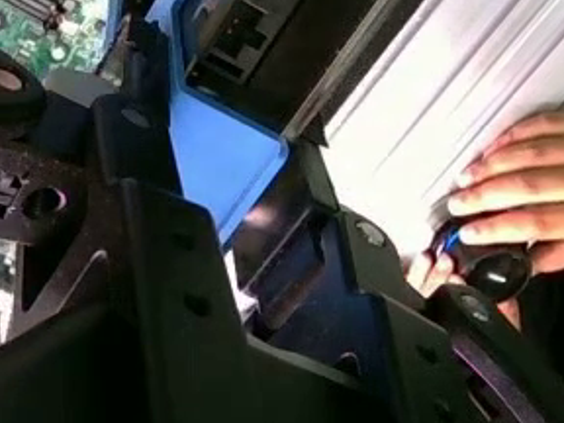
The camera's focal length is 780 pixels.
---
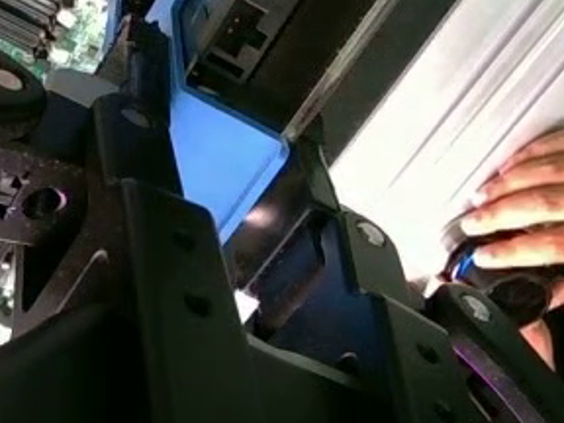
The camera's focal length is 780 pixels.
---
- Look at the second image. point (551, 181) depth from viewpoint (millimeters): 477
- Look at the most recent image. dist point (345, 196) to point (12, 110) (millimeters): 410
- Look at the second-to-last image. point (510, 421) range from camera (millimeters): 114
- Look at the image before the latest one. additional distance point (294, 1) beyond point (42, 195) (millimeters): 30
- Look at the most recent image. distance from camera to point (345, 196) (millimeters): 500
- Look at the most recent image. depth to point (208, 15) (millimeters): 144
